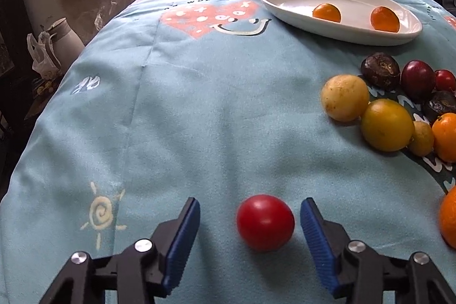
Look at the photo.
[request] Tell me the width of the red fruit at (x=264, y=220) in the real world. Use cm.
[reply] 2.8 cm.
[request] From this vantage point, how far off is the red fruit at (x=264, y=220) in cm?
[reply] 10.6 cm.
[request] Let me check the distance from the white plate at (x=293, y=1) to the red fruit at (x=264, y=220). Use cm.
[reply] 37.2 cm.
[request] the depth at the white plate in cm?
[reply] 33.8 cm.
